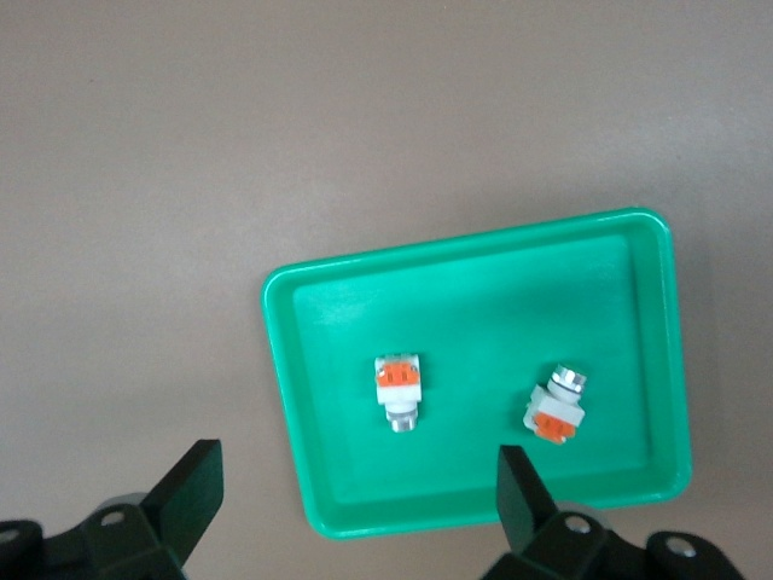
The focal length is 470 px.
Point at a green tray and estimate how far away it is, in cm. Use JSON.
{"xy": [495, 307], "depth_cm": 40.9}
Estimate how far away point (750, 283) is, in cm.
39.6
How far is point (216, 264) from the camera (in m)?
0.415
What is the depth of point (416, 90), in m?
0.386
